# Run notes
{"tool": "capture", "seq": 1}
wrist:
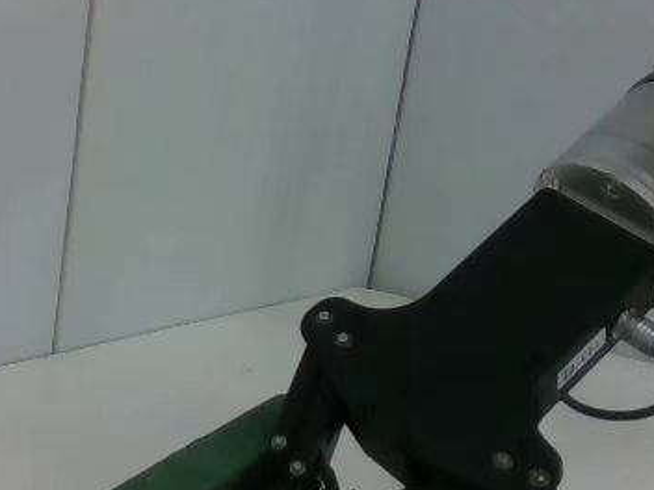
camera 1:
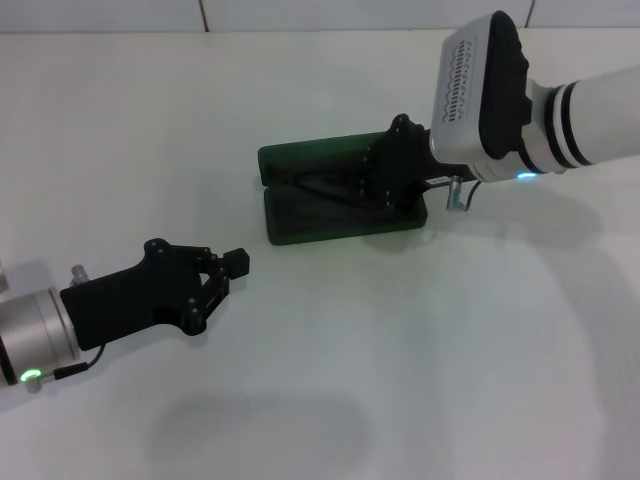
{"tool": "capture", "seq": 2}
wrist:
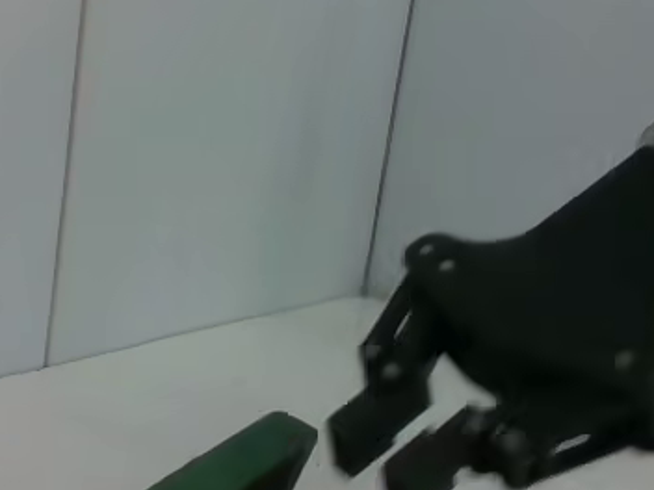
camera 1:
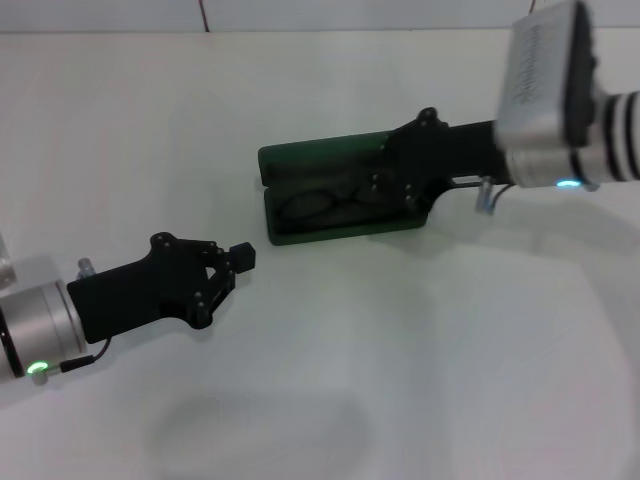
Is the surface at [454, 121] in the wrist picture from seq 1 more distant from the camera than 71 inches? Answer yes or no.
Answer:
no
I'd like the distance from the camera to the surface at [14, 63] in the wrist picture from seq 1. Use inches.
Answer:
21.3 inches
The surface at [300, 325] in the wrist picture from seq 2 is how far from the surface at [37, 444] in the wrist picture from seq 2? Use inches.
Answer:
12.7 inches
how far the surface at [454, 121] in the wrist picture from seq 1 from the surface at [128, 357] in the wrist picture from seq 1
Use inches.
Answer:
14.8 inches
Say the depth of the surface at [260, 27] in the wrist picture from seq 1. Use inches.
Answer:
28.3 inches
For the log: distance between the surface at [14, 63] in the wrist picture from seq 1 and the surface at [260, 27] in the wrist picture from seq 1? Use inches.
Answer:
8.5 inches
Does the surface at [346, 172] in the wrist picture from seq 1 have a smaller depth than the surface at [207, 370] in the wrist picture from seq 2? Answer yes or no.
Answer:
no
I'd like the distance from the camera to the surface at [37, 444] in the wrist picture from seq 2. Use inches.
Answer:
20.1 inches
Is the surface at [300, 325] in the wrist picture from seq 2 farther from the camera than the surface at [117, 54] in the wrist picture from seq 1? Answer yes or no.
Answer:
yes
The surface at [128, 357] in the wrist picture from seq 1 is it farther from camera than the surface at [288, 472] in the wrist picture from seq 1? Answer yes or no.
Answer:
yes
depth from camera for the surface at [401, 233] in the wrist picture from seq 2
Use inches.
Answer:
36.8 inches
